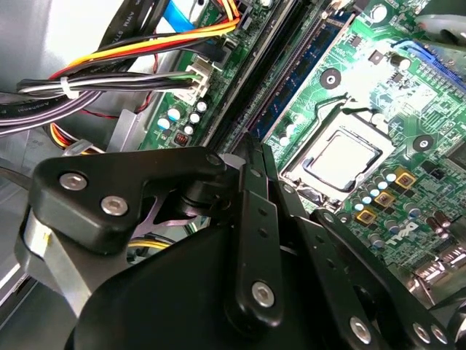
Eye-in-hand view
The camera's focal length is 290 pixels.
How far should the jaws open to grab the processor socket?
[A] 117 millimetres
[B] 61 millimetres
B
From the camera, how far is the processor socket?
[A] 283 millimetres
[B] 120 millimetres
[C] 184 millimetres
C
